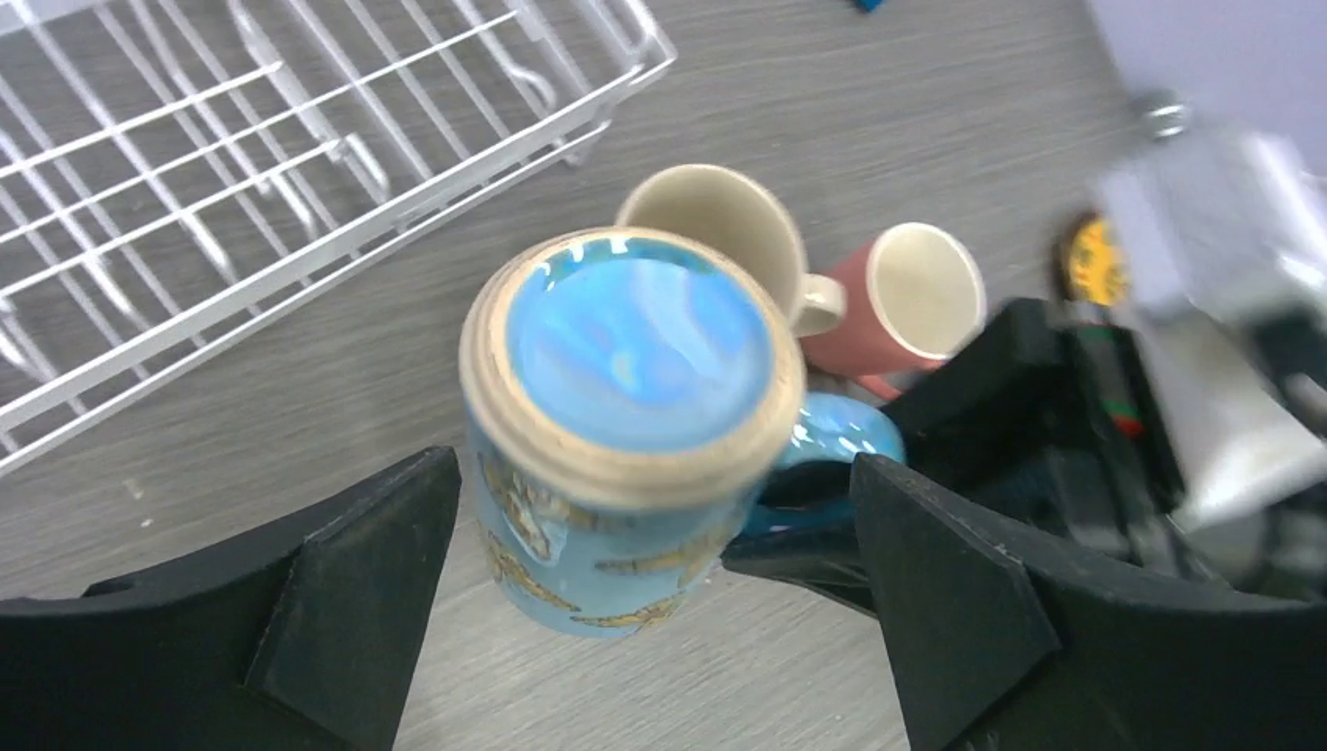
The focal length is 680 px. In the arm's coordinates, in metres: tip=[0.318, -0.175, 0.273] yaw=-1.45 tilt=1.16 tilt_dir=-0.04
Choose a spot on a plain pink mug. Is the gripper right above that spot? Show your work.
Plain pink mug: at (909, 277)
Spot straight below the gripper: (649, 460)
Offset right in the picture ≈ 0.236 m
Offset up in the picture ≈ 0.152 m
Picture right, in the arm's axes = (cos(yaw), sin(yaw)) = (cos(-1.45), sin(-1.45)) = (0.121, -0.993)
Picture up, in the arm's axes = (-sin(yaw), cos(yaw)) = (0.993, 0.121)
Move = offset right * picture right + offset up * picture up = 0.236 * (0.121, -0.993) + 0.152 * (0.993, 0.121) = (0.179, -0.216) m
New position = tip + move = (0.318, -0.175) + (0.179, -0.216) = (0.497, -0.391) m
Distance to move = sqrt(0.179^2 + (-0.216)^2) = 0.281 m
Lined up (within 0.02 m)? 0.281 >= 0.02, so no
